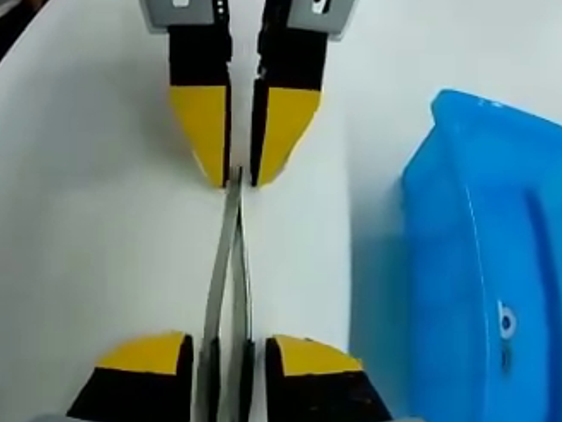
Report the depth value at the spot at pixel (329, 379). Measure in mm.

83mm

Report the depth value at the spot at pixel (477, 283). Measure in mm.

104mm

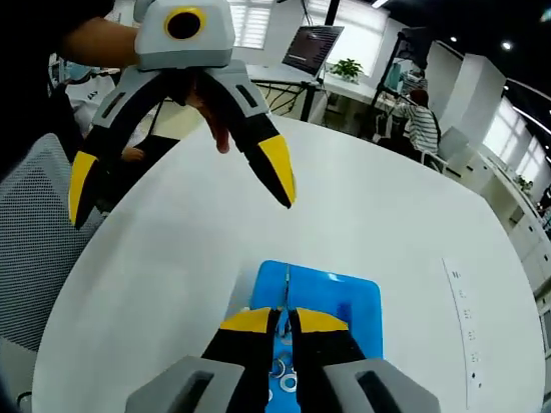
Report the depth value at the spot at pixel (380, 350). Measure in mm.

135mm

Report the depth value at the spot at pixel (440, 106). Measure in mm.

2835mm

